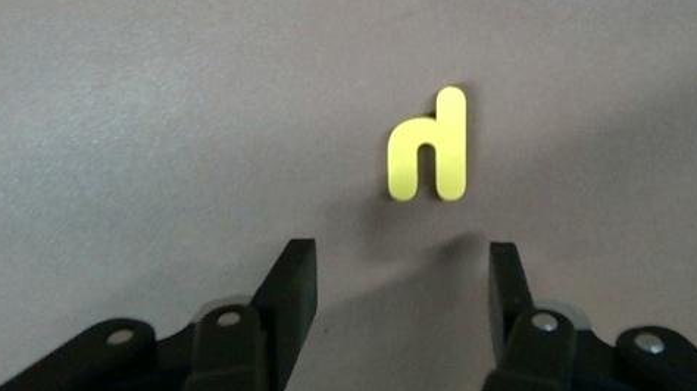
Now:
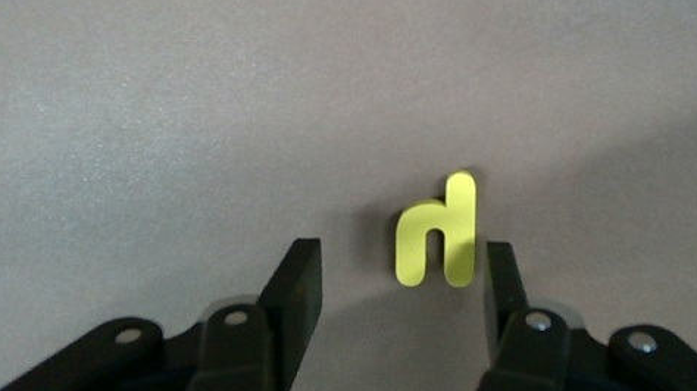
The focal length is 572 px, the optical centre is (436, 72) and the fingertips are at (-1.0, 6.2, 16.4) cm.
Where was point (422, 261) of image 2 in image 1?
[414, 175]
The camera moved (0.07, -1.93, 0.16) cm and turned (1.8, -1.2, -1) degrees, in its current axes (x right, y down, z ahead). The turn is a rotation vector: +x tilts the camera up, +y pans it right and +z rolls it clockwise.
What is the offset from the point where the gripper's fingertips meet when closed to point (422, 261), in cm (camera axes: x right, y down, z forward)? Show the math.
In image 1: (414, 175)
Lens distortion: small
Corrected for the turn = (414, 175) rotated by (-1.8, 1.2, 1) degrees = (424, 193)
Shift in y = 193 − 261 = -68 px
Pixels from centre = 193 − 72 = 121 px
Depth = (focal length × move down − pixels from centre × move ahead) / shift = (572 × (-1.93) − 121 × 0.16) / (-68) = (-1103.96 − 19.36) / (-68) = -1123.32 / (-68) = 16.5 cm
Right of the camera = (x − centre x) × depth / focal length = (422 − 436) × 16.5 / 572 = -0.4 cm
Down from the camera = (y − centre y) × depth / focal length = (261 − 72) × 16.5 / 572 = 5.5 cm
Offset = (right, down, depth) − fingertips = (-0.4, 5.5, 16.5) − (-1.0, 6.2, 16.4) = (0.6, -0.7, 0.1) cm
Would closing now pinch that exact spot? yes
